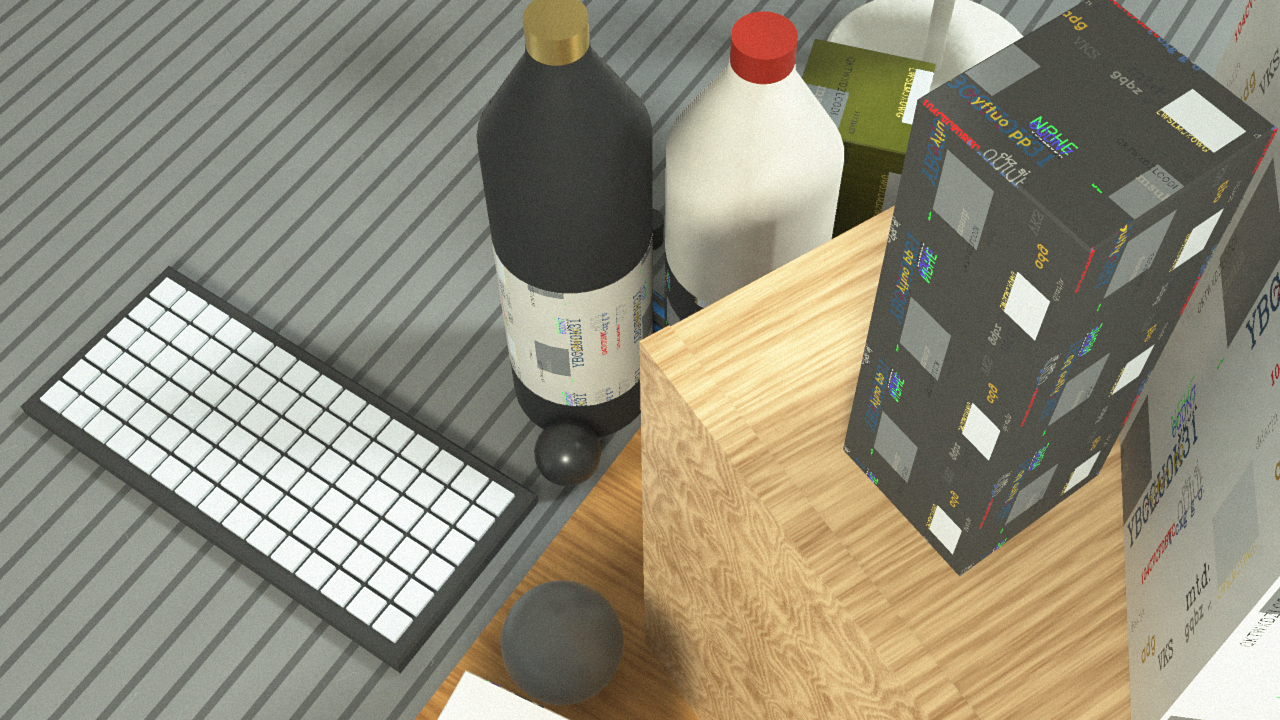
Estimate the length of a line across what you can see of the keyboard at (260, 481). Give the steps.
Real size: about 13.1 cm
Edges: (216, 545), (337, 370)
Size in the image = sqrt((337 - 216)^2 + (545 - 370)^2) = 213 px
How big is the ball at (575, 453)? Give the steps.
Real size: about 3.9 cm
Edges: (534, 453), (600, 453)
Size in the image = 600 - 534 = 66 px
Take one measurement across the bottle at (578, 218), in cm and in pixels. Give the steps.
Real size: about 8.4 cm
Edges: (489, 220), (652, 217)
Size in the image = sqrt((652 - 489)^2 + (220 - 217)^2) = 163 px
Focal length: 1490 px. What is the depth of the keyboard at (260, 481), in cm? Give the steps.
Distance from the camera = focal length * real size / size in the image = 1490 * 13.1 / 213 = 91.6 cm
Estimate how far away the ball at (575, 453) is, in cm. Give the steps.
Distance from the camera = focal length * real size / size in the image = 1490 * 3.9 / 66 = 88.0 cm
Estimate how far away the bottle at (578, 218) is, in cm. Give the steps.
Distance from the camera = focal length * real size / size in the image = 1490 * 8.4 / 163 = 76.8 cm
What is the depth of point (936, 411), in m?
0.48
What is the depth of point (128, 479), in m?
0.89
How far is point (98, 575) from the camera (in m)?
0.87
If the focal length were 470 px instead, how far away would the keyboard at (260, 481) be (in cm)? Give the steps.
Distance from the camera = focal length * real size / size in the image = 470 * 13.1 / 213 = 28.9 cm
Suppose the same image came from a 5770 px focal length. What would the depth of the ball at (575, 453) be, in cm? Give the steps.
Distance from the camera = focal length * real size / size in the image = 5770 * 3.9 / 66 = 341.0 cm
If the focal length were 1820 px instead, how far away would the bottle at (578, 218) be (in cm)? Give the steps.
Distance from the camera = focal length * real size / size in the image = 1820 * 8.4 / 163 = 93.8 cm
